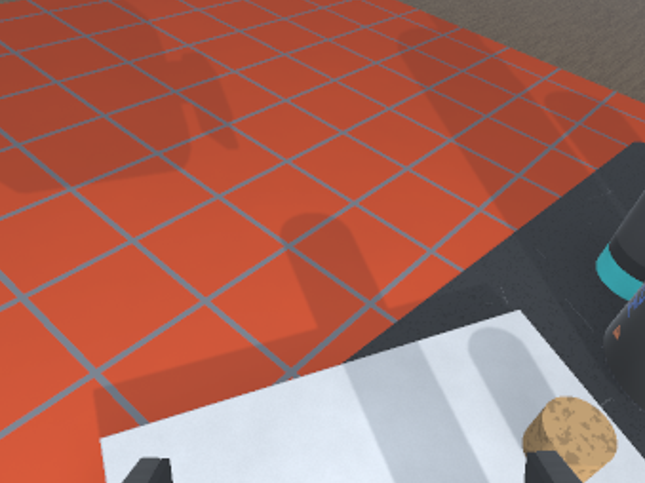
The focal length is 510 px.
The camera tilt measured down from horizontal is 42 degrees.
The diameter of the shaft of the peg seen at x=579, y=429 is 28 millimetres.
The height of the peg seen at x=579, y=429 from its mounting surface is 20 millimetres.
